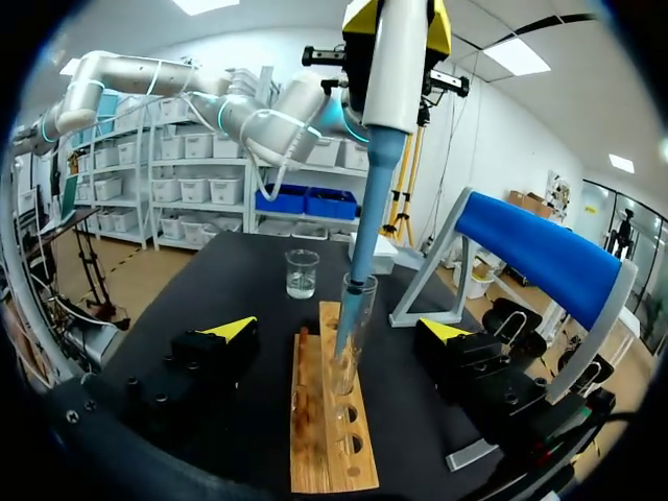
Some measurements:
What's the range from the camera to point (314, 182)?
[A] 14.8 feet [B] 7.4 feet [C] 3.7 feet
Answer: [B]
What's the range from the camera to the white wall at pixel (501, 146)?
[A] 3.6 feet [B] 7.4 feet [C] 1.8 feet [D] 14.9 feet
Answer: [B]
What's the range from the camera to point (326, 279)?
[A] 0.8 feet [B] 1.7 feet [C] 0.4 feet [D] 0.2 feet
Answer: [B]
